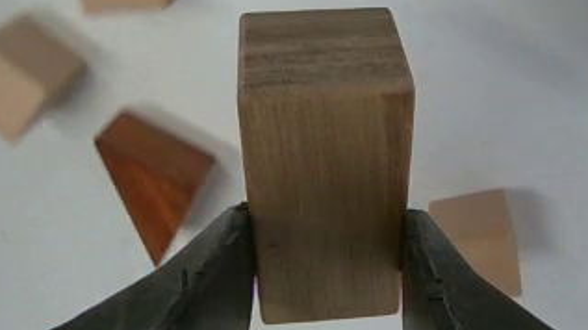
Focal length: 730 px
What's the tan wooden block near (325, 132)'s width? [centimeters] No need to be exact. 3 cm
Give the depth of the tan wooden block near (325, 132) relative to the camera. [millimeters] 127 mm
